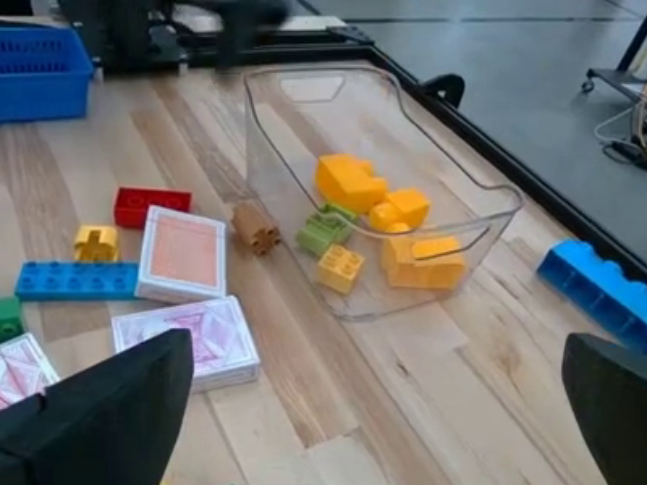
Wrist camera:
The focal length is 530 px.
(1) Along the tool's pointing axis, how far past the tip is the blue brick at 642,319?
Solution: 0.323 m
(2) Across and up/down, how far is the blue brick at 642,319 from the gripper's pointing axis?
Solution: right by 0.265 m, then down by 0.156 m
